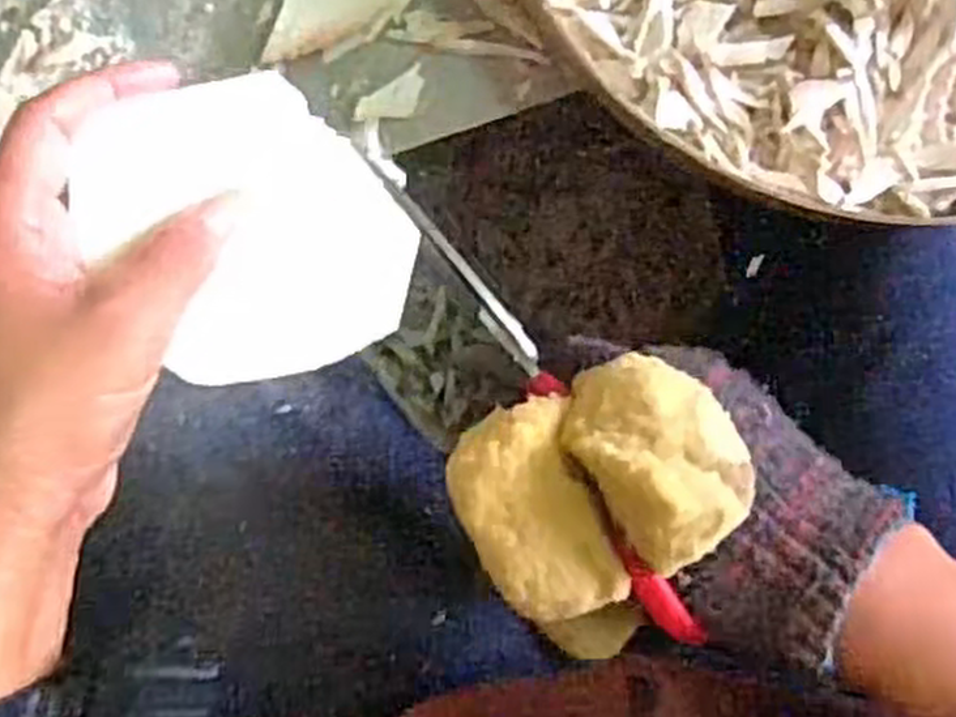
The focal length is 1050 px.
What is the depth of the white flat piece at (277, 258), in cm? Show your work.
Endpoints: (70, 231), (418, 231)
Actual size ≈ 10.9 cm
Size in pixels = 418 - 70 = 348 px
Distance from the camera = focal length × actual size / size in pixels = 1050 × 10.9 / 348 = 32.9 cm
